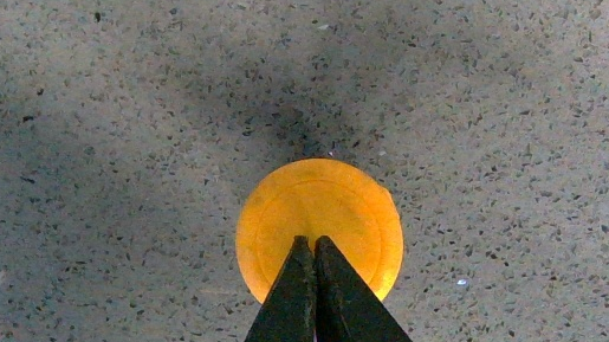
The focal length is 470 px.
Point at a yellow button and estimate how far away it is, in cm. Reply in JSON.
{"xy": [312, 199], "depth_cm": 10.5}
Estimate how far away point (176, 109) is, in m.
0.185
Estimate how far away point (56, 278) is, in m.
0.180
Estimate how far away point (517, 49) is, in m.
0.180
